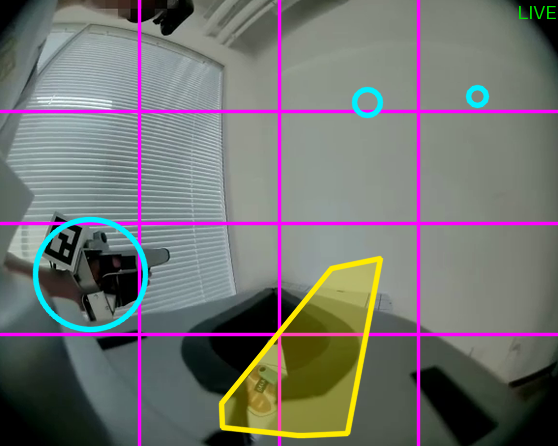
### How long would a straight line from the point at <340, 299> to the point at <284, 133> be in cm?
It comes to 91.7 cm.

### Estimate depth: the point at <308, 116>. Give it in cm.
The point at <308, 116> sits about 68.0 cm away.

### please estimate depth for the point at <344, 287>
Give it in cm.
Close to 61.7 cm.

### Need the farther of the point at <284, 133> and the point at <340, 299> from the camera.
The point at <284, 133> is more distant.

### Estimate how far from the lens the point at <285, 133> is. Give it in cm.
Approximately 78.1 cm.

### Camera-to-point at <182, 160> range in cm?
That's 56.2 cm.

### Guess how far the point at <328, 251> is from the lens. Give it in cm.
It's roughly 66.8 cm from the lens.

